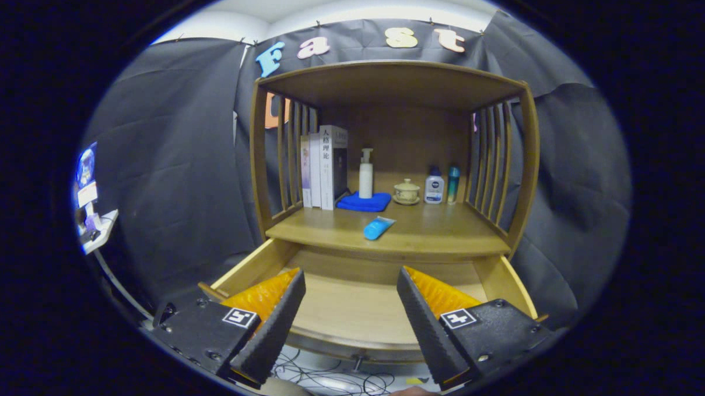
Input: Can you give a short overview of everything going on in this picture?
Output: A wooden cabinet with an open, empty-looking drawer stands in front of dark hanging fabric, with colourful letters above it. On its shelf are upright books, a white pump bottle, a blue cloth, a lidded cup, a blue tube and a couple of other bottles. Two gripper jaws with orange inserts reach in from the bottom of the view.
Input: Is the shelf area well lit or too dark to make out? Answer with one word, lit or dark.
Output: Lit
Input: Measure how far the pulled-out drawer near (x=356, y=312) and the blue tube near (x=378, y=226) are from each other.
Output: Roughly 203 millimetres in a straight line.
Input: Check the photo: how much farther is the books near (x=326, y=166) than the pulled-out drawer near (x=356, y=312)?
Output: 209 millimetres, approximately.
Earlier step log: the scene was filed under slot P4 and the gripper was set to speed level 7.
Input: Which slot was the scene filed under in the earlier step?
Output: Slot P4
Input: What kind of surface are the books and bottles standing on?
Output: A wooden cabinet shelf
